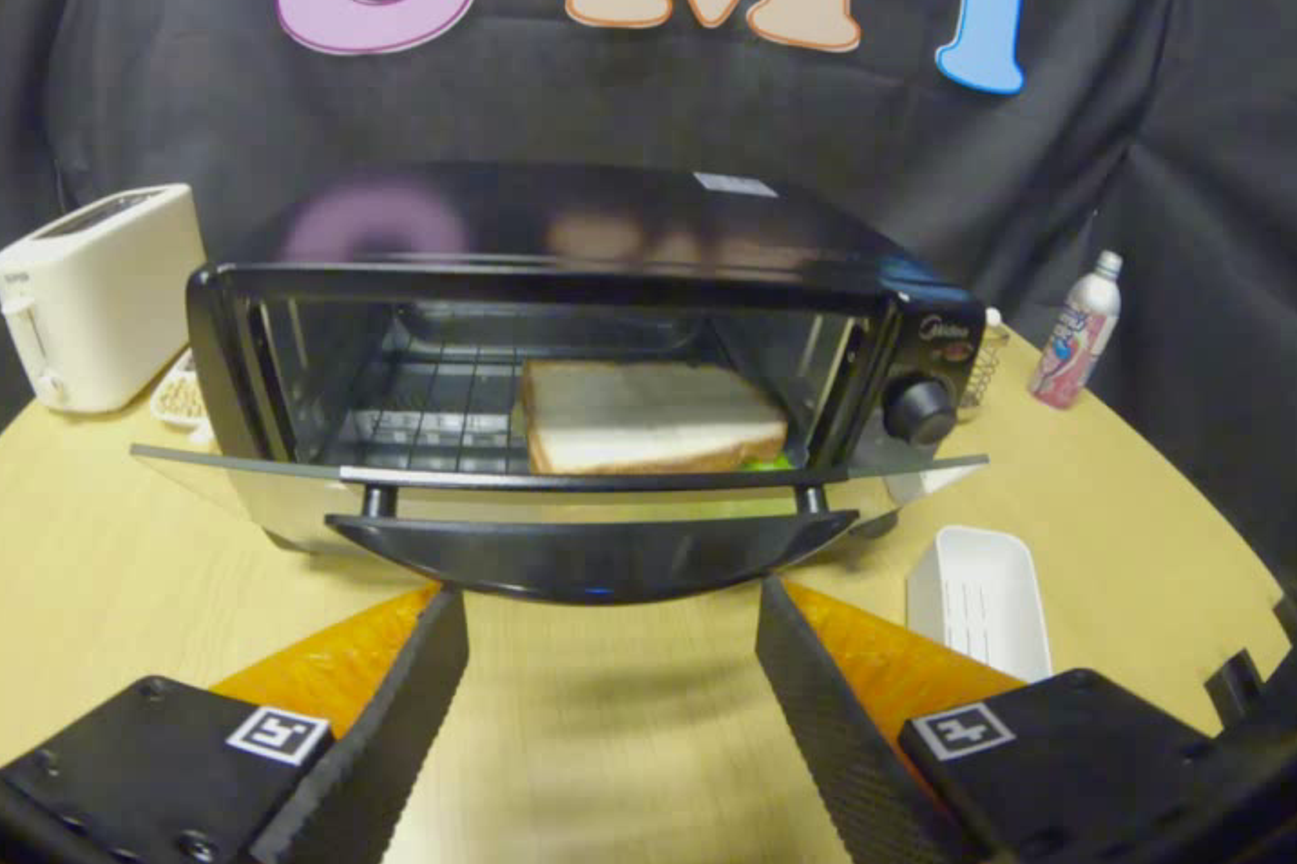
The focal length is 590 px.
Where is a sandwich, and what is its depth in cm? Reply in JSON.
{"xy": [649, 415], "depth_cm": 25.0}
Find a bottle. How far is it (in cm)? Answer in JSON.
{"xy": [1076, 334], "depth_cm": 45.8}
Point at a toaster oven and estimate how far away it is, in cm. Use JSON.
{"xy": [567, 232], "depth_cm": 22.3}
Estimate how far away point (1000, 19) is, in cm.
54.3
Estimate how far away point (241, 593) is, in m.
0.24
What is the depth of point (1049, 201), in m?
0.72
